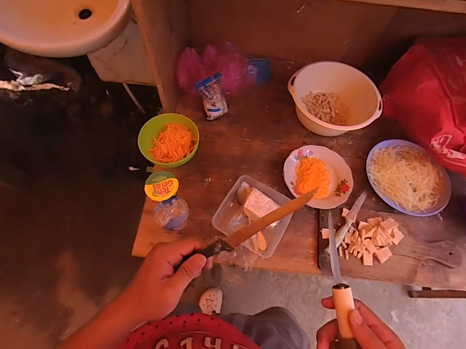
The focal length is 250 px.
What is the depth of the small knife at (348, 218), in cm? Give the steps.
Opposite edges: (367, 192), (327, 253)
True size across the view ≈ 18.3 cm
Size in the image = √((367 − 327)² + (253 − 192)²) = 73 px
Depth = focal length × true size ÷ size in the image = 250 × 18.3 ÷ 73 = 62.7 cm
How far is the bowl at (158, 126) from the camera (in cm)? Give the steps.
Opposite edges: (137, 140), (199, 140)
True size across the view ≈ 16.6 cm
Size in the image = 199 − 137 = 62 px
Depth = focal length × true size ÷ size in the image = 250 × 16.6 ÷ 62 = 66.9 cm
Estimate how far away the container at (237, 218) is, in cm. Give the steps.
Opposite edges: (225, 197), (284, 233)
True size across the view ≈ 16.9 cm
Size in the image = √((284 − 225)² + (233 − 197)²) = 69 px
Depth = focal length × true size ÷ size in the image = 250 × 16.9 ÷ 69 = 61.2 cm
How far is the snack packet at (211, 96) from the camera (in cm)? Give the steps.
Opposite edges: (206, 77), (221, 116)
True size across the view ≈ 11.9 cm
Size in the image = √((221 − 206)² + (116 − 77)²) = 42 px
Depth = focal length × true size ÷ size in the image = 250 × 11.9 ÷ 42 = 70.8 cm
